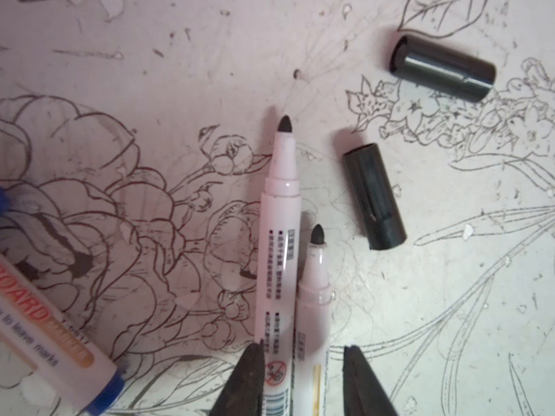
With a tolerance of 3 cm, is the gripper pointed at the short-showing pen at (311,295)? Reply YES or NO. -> YES.
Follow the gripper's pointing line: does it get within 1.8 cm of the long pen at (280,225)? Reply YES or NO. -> NO.
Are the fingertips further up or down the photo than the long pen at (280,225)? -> Down.
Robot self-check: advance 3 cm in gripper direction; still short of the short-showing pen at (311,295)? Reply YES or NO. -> NO.
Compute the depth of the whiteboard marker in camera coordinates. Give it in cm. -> 8.9 cm.
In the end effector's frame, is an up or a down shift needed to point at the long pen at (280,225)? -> Up.
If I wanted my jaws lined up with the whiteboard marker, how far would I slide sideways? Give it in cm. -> Left by 8.6 cm.
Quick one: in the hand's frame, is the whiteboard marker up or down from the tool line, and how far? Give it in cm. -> Up by 2.5 cm.
